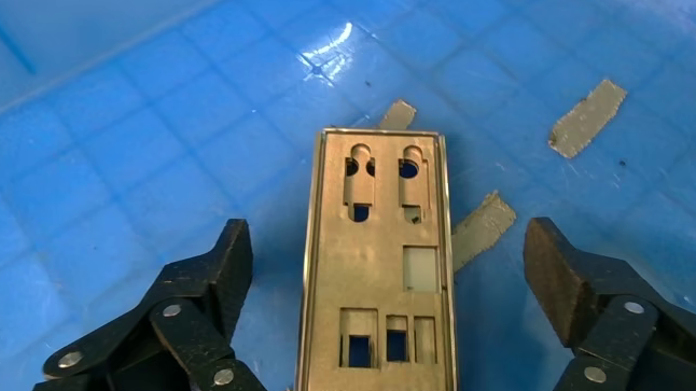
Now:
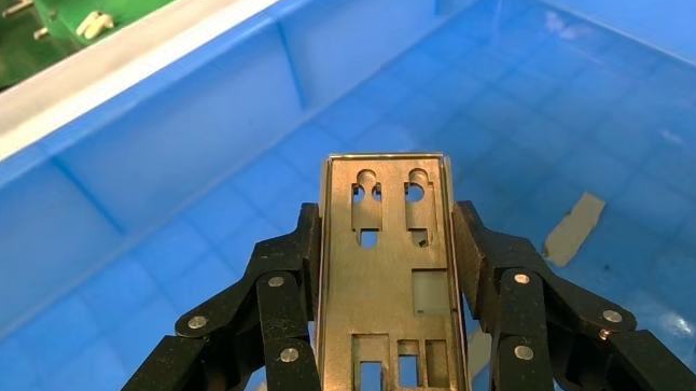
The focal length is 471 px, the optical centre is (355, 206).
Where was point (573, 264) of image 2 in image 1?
[584, 155]
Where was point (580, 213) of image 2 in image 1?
[596, 102]
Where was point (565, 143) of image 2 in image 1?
[586, 23]
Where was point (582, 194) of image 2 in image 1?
[601, 80]
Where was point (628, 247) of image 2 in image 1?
[649, 143]
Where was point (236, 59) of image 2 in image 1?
out of view
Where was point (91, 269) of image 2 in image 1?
out of view
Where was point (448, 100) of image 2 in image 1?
out of view
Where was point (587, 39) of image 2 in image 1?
out of view
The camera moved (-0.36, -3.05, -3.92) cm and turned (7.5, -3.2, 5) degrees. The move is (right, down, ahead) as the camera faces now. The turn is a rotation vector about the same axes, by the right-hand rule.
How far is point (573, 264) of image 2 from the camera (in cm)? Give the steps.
Same point in image 1: (584, 155)
Lens distortion: small
With the camera's turn undone = (584, 155) rotated by (-7.5, 3.2, -5) degrees = (613, 195)
Parallax in y = 195 - 264 = -69 px
Pixels from centre = 195 - 206 = -11 px
Depth = (focal length · move down - pixels from centre · move ahead) / parallax = (471 · (-3.05) - (-11) · (-3.92)) / (-69) = (-1436.55 - 43.12) / (-69) = -1479.67 / (-69) = 21.4 cm
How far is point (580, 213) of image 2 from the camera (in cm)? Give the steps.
Same point in image 1: (596, 102)
Lens distortion: small
With the camera's turn undone = (596, 102) rotated by (-7.5, 3.2, -5) degrees = (617, 141)
Parallax in y = 141 - 213 = -72 px
Pixels from centre = 141 - 206 = -65 px
Depth = (focal length · move down - pixels from centre · move ahead) / parallax = (471 · (-3.05) - (-65) · (-3.92)) / (-72) = (-1436.55 - 254.8) / (-72) = -1691.35 / (-72) = 23.5 cm
